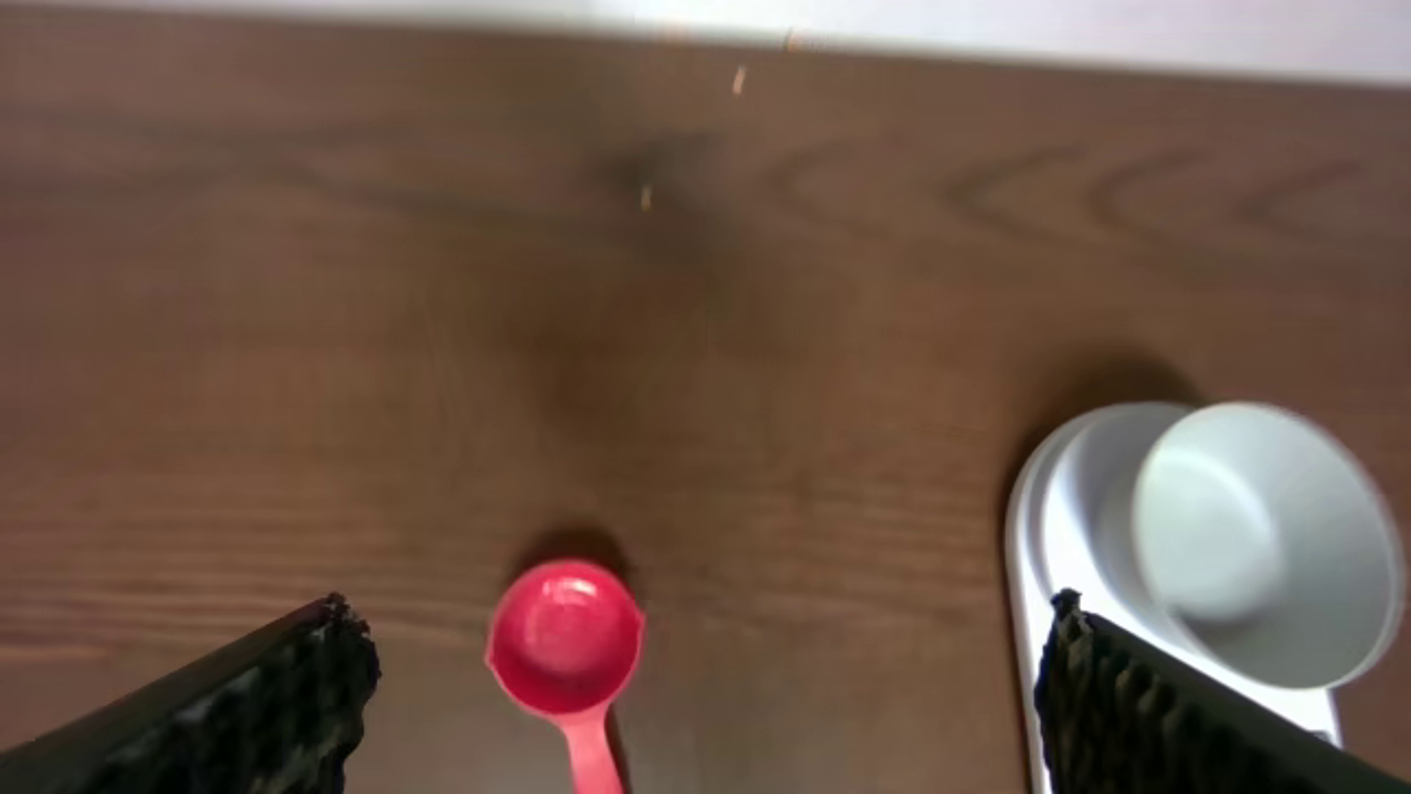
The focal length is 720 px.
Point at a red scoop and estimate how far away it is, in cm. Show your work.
Location: (565, 627)
Endpoints: (487, 664), (625, 683)
Apparent size = √((625 - 487)² + (683 - 664)²) = 139 px
Physical size ≈ 5.8 cm
Distance = focal length · physical size / apparent size = 720 · 5.8 / 139 = 30.0 cm
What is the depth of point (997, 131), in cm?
44.3
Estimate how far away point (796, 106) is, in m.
0.429
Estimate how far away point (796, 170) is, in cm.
41.6
